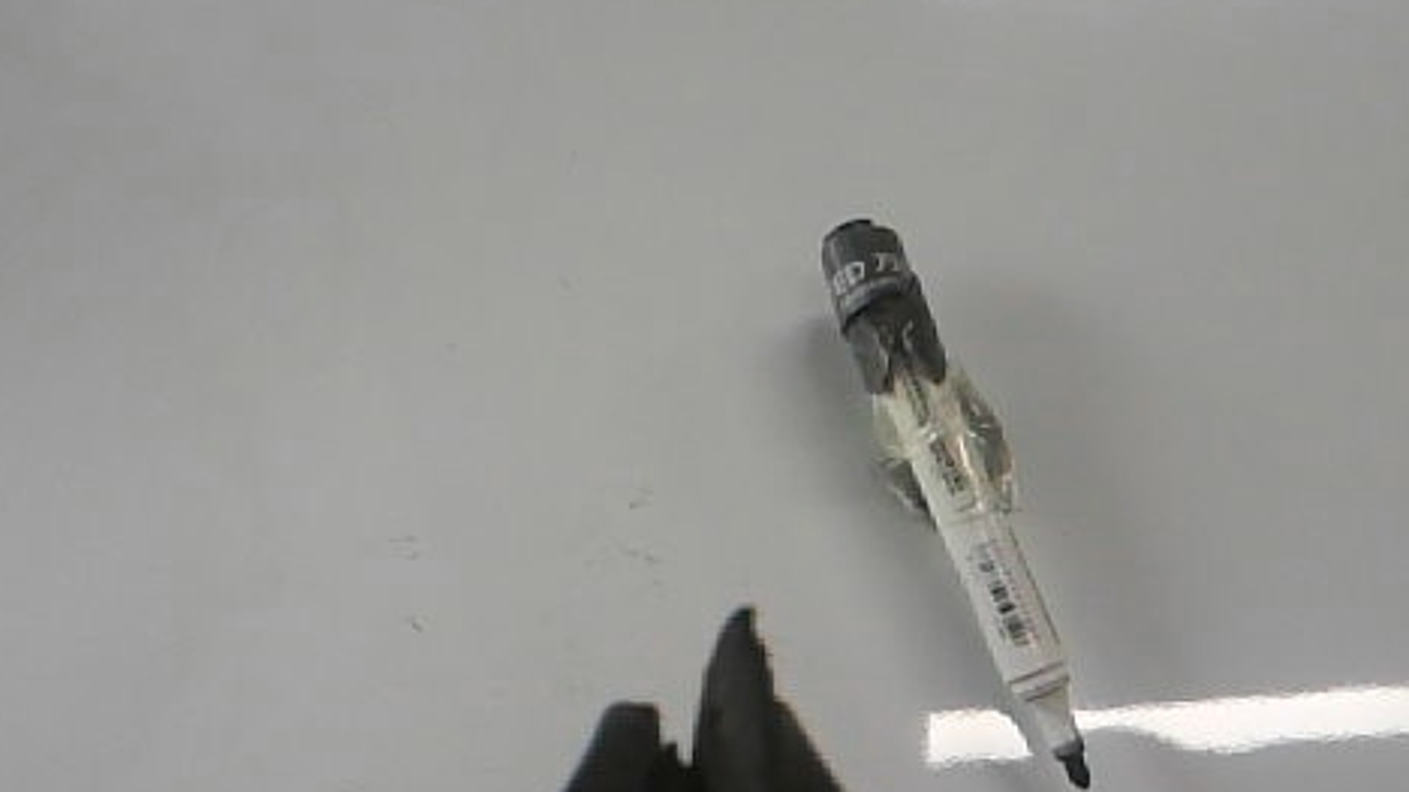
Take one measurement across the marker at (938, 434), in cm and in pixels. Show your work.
True size ≈ 12.7 cm
Edges: (867, 221), (1043, 749)
Size in the image = sqrt((1043 - 867)^2 + (749 - 221)^2) = 557 px
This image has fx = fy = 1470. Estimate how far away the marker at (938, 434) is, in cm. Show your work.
Distance = focal length * true size / size in the image = 1470 * 12.7 / 557 = 33.5 cm
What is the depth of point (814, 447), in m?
0.360
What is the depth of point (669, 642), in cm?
35.0
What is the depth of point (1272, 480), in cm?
34.8
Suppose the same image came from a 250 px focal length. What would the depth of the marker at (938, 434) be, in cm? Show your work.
Distance = focal length * true size / size in the image = 250 * 12.7 / 557 = 5.7 cm
